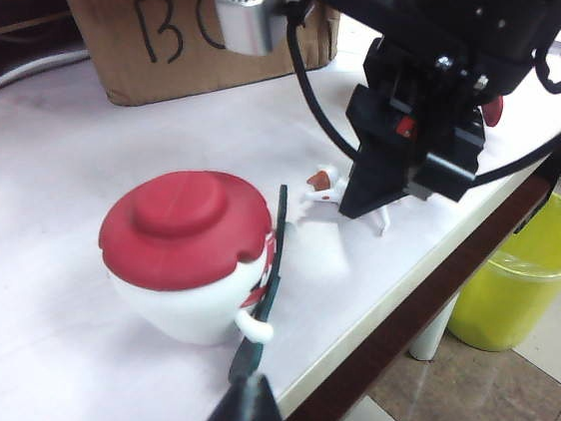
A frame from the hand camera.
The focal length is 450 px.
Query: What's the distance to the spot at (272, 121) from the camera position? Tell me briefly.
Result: In camera coordinates, the spot at (272, 121) has a depth of 0.33 meters.
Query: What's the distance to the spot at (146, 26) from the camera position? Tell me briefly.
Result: In camera coordinates, the spot at (146, 26) has a depth of 0.32 meters.
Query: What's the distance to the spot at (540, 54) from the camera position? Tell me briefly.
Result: In camera coordinates, the spot at (540, 54) has a depth of 0.17 meters.
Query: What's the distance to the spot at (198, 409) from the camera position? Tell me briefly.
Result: In camera coordinates, the spot at (198, 409) has a depth of 0.19 meters.
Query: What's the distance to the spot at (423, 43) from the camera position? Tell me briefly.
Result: In camera coordinates, the spot at (423, 43) has a depth of 0.17 meters.
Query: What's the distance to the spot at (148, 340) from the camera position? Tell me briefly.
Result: In camera coordinates, the spot at (148, 340) has a depth of 0.21 meters.
